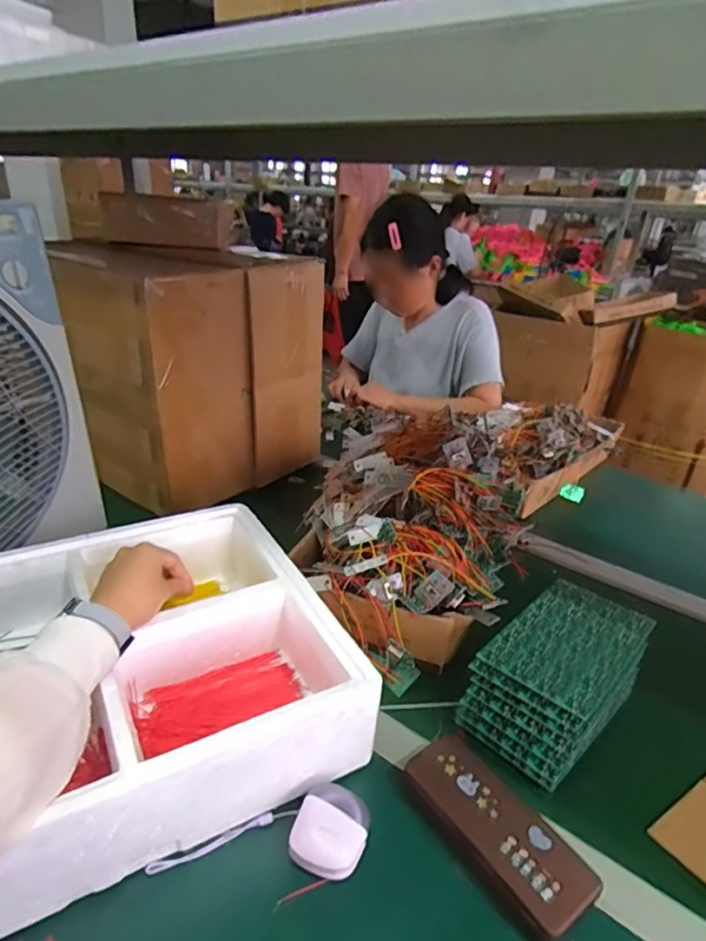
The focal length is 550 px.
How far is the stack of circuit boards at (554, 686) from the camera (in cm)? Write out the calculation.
Opposite edges: (614, 601), (497, 755)
Actual size ≈ 19.2 cm
Apparent size = √((614 - 497)² + (755 - 601)²) = 193 px
Distance from the camera = focal length × actual size / apparent size = 550 × 19.2 / 193 = 54.7 cm
